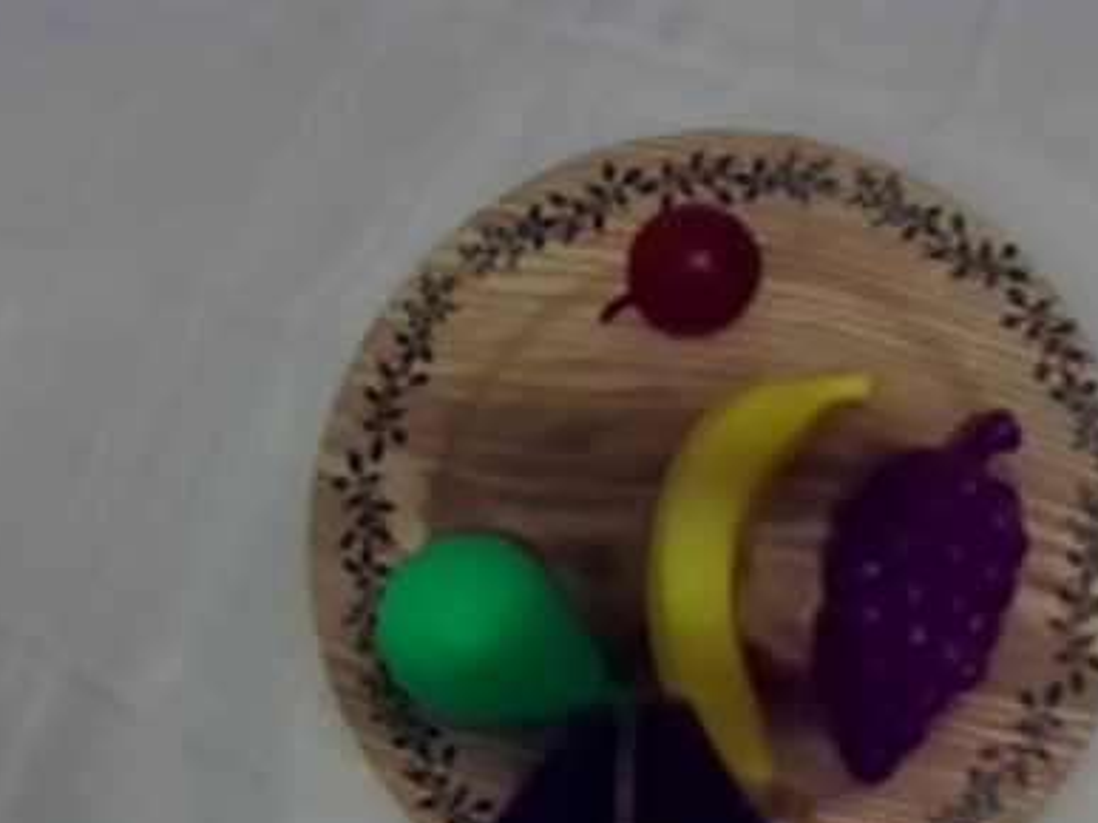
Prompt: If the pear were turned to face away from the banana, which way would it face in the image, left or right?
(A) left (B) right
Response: A

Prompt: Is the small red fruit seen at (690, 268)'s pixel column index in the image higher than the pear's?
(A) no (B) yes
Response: B

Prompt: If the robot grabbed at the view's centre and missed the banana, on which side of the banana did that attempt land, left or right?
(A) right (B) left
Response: B

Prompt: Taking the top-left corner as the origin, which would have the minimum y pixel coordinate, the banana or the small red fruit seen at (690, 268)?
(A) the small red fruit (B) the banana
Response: A

